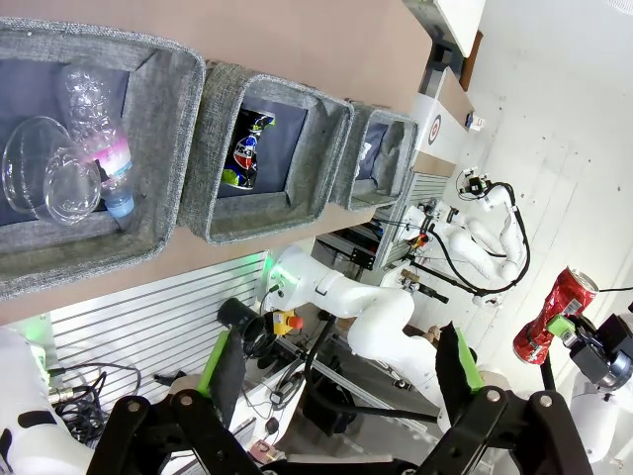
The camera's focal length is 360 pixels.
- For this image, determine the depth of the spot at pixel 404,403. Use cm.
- The z-distance from the camera to the spot at pixel 404,403 is 346 centimeters.
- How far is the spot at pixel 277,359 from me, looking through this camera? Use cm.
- Relative to the camera, the spot at pixel 277,359 sits at a depth of 122 centimeters.
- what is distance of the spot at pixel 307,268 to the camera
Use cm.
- From where the picture was taken, the spot at pixel 307,268 is about 100 centimeters away.
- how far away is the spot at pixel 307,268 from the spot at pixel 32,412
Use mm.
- The estimated distance from the spot at pixel 307,268 to the spot at pixel 32,412 is 774 millimeters.
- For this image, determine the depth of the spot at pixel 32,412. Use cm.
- The spot at pixel 32,412 appears at a camera distance of 31 centimeters.
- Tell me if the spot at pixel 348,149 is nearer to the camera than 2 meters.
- yes
